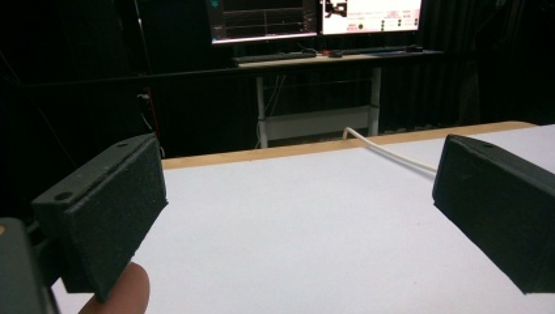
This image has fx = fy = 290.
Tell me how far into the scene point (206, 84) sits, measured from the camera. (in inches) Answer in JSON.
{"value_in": 78.8}
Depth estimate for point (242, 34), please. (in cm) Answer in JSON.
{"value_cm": 160.5}
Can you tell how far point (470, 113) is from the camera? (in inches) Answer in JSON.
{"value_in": 57.9}
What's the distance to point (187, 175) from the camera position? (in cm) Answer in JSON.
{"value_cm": 42.5}
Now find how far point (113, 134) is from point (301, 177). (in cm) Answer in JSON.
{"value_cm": 132.5}
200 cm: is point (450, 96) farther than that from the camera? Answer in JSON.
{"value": true}
